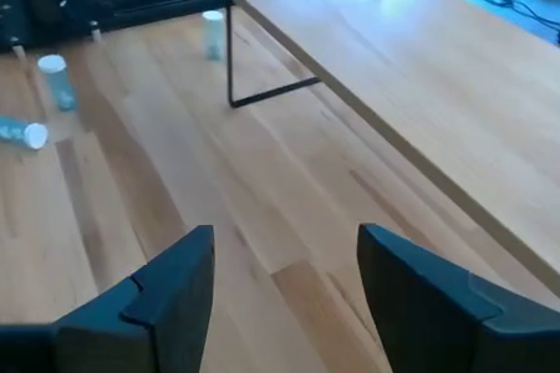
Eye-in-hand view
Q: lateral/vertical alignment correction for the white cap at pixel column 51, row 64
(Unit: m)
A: left by 0.237 m, up by 0.011 m
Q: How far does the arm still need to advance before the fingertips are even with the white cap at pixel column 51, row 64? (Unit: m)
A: around 0.363 m
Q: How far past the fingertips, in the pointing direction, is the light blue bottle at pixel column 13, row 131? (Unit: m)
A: around 0.326 m
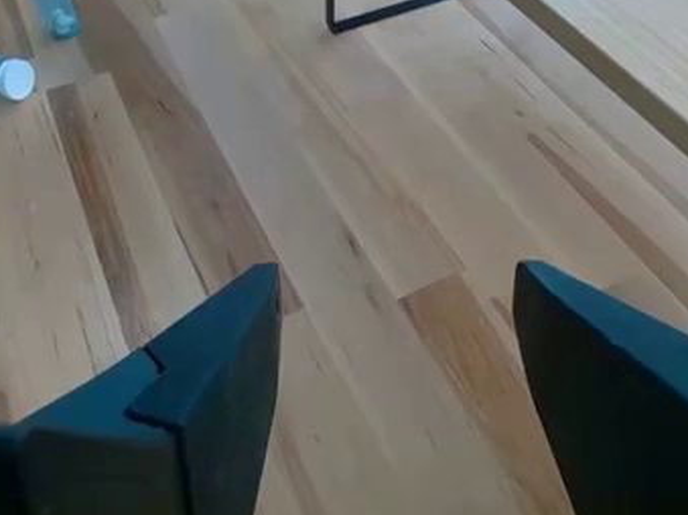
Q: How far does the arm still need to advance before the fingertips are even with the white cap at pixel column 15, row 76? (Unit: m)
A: around 0.332 m
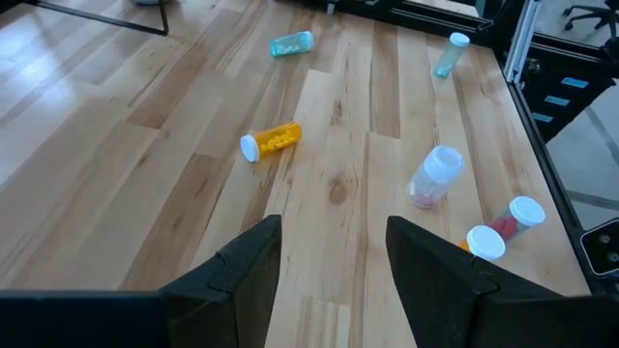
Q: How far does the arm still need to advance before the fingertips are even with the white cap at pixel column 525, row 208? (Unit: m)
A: around 0.143 m
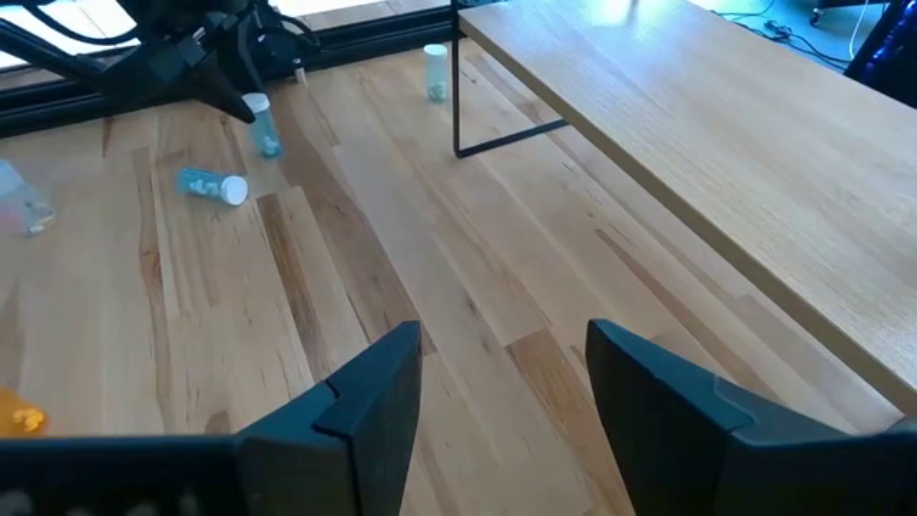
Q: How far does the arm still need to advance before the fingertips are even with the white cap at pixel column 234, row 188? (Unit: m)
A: around 0.332 m
